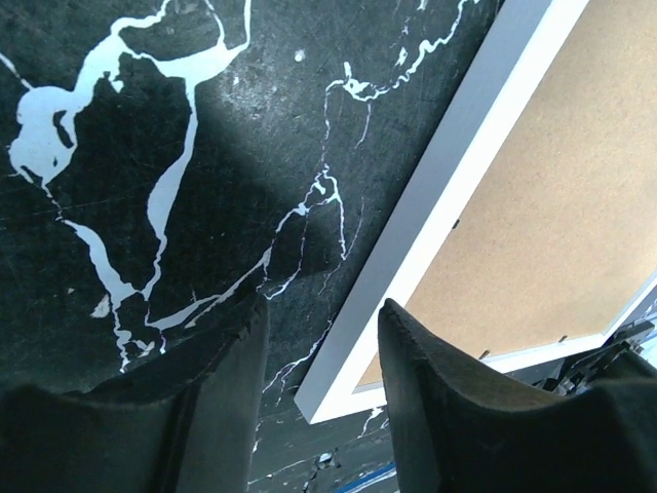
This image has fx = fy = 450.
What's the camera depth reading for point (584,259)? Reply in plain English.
The camera's distance to point (584,259) comes out to 0.265 metres.
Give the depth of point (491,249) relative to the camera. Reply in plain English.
From the lens, point (491,249) is about 0.195 metres away.
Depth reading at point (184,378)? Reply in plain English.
From the viewpoint of this photo, point (184,378) is 0.079 metres away.
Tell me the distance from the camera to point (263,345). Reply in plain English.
From the lens, point (263,345) is about 0.138 metres away.
